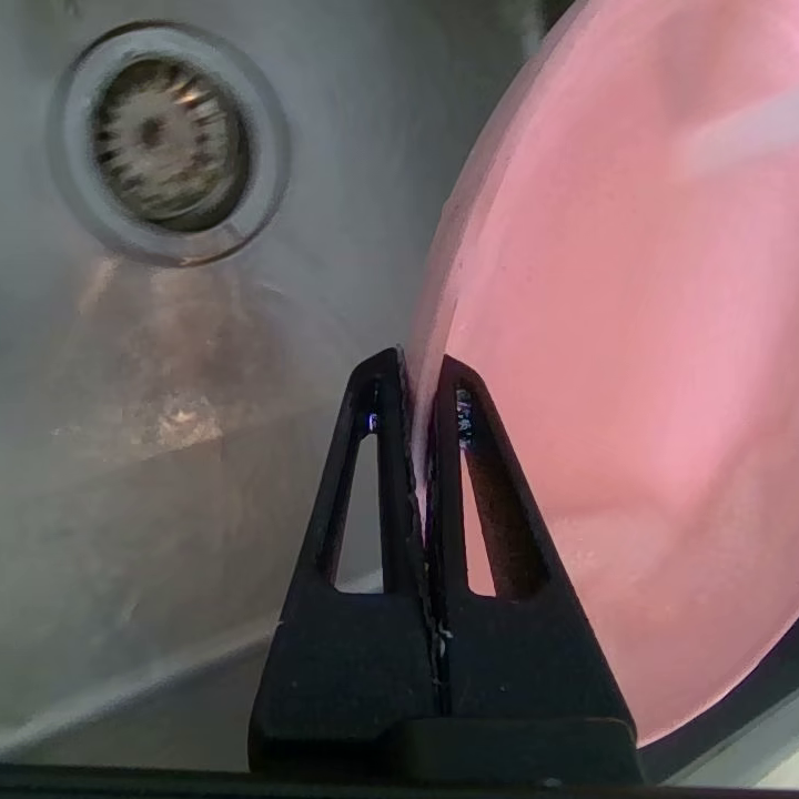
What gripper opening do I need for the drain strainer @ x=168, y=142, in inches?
About 3.3 in.

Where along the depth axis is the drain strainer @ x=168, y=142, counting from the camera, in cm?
36.4 cm.

